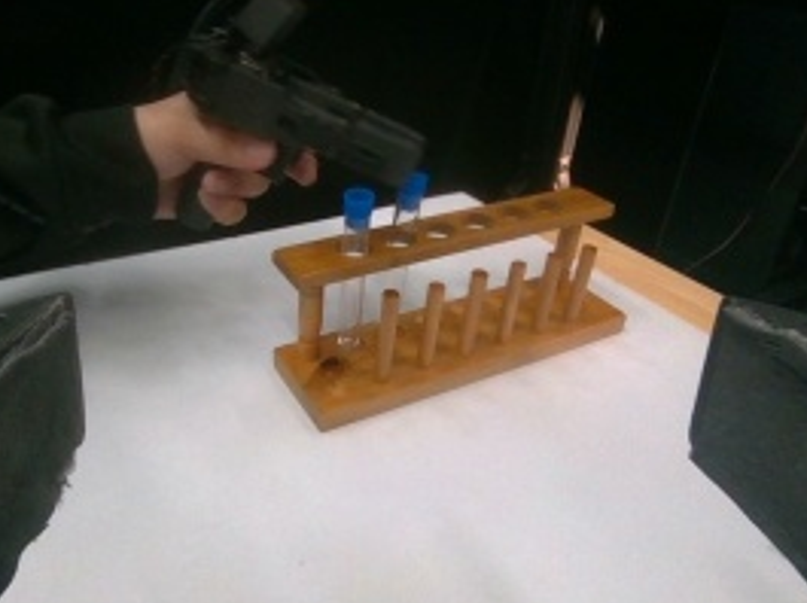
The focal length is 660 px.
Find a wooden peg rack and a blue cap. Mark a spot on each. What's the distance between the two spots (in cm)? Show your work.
Wooden peg rack: pixel (430, 351), depth ≈ 39.5 cm
Blue cap: pixel (357, 199), depth ≈ 35.5 cm
Offset across the image ≈ 9.7 cm
Depth offset = 39.5 - 35.5 = 4.0 cm
Total distance = sqrt(offset across the image^2 + depth offset^2) = sqrt(9.7^2 + 4.0^2) = 10.5 cm
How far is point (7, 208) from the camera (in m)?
0.369
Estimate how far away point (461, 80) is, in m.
1.462
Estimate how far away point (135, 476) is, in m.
0.342
